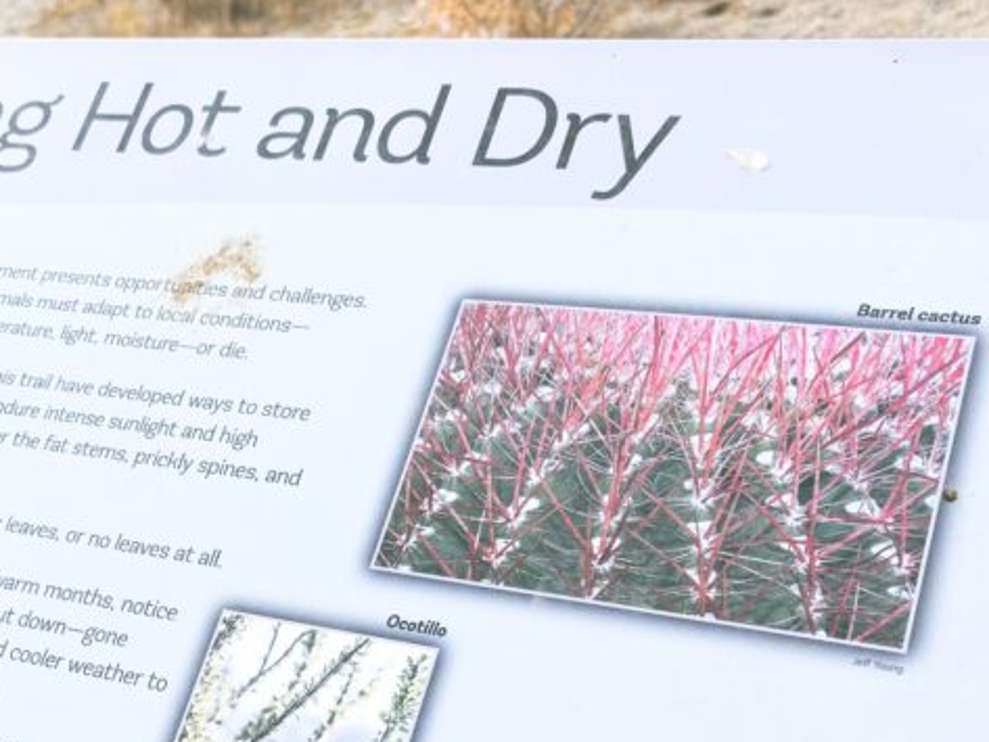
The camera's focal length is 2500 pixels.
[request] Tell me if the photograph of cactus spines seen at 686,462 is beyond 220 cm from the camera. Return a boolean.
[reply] False
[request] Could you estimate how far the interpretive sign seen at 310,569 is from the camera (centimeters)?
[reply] 134.3 cm.
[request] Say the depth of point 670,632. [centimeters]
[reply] 124.6 cm.
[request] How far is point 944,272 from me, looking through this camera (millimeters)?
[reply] 1266 mm.
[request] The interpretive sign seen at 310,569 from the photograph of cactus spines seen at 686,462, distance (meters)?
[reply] 0.208 m.
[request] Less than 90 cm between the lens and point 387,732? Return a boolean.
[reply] False
